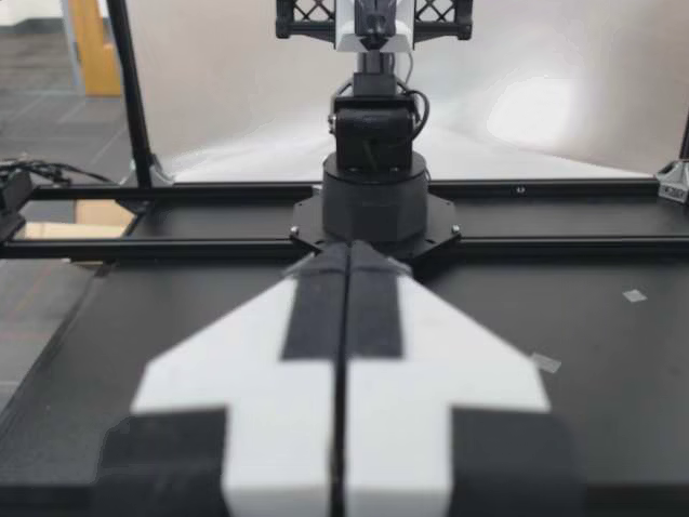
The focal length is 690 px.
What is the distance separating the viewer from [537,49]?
1002 mm

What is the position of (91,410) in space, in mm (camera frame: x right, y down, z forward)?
(-222, 133, 601)

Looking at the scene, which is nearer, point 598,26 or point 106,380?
point 106,380

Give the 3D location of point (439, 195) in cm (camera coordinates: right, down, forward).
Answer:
(13.7, -9.1, 99.6)

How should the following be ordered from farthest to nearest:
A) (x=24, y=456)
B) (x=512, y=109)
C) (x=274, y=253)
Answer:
(x=512, y=109) > (x=274, y=253) > (x=24, y=456)

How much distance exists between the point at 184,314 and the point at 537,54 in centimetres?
63.5

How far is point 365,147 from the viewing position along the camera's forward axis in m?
0.73

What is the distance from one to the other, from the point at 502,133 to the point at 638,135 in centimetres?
20.4

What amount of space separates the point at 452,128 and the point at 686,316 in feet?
1.59

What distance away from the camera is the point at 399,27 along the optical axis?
0.64 m

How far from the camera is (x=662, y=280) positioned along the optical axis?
773 mm

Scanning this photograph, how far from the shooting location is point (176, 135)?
103.5 cm

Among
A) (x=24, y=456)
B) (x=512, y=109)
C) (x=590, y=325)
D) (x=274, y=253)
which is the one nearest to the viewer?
(x=24, y=456)

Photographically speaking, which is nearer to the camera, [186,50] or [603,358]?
[603,358]

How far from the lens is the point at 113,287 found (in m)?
0.79

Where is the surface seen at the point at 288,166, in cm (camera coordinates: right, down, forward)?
(-8.5, -14.0, 104.7)

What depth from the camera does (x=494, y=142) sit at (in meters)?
1.08

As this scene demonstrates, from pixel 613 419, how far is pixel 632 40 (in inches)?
25.03

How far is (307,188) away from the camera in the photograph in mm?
1008

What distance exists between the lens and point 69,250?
2.754 ft

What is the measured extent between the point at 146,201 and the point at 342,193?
37.8 centimetres

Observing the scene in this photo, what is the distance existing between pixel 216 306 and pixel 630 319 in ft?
1.42

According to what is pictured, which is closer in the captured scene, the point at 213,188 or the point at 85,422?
the point at 85,422
